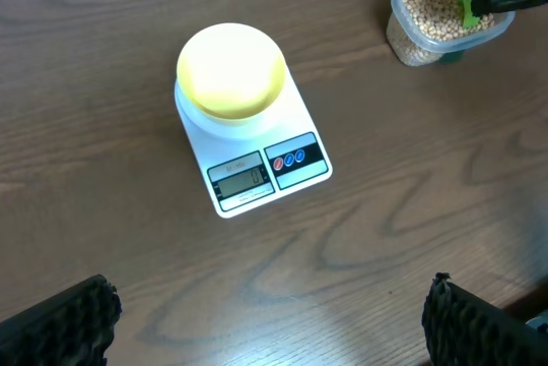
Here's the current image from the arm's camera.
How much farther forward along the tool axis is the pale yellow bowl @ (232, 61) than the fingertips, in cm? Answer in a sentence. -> The pale yellow bowl @ (232, 61) lies ahead of the gripper tips, along the gripper axis, by 34.9 cm.
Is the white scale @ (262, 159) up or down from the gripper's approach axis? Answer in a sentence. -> To aim directly at the white scale @ (262, 159), the end effector must shift, in its own frame, down.
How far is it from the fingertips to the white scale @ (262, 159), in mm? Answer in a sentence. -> The distance from the fingertips to the white scale @ (262, 159) is 313 mm.
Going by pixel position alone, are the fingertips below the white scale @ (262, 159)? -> Yes.
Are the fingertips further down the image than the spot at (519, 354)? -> No.
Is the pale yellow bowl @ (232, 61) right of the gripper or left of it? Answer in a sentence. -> In this image, the pale yellow bowl @ (232, 61) sits on the gripper's left.
